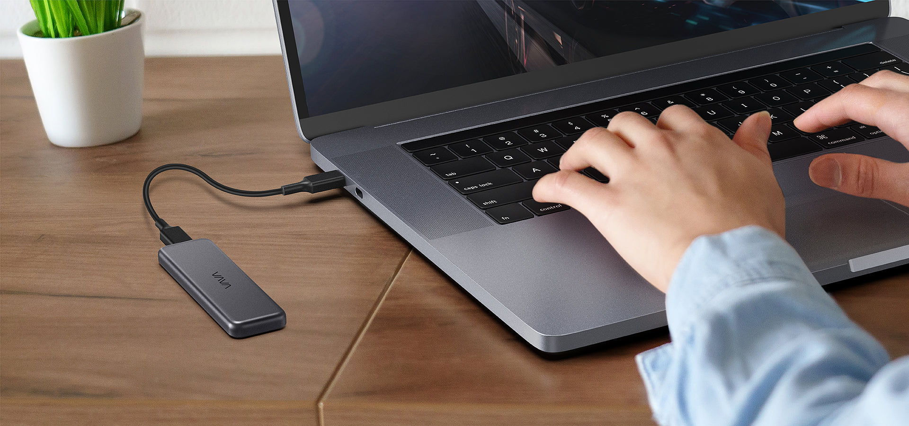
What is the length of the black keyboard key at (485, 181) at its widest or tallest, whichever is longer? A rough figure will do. 0.03 m
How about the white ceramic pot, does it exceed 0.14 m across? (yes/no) no
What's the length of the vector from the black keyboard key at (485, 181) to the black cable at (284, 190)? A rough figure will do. 0.10 m
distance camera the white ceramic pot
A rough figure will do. 0.55 m
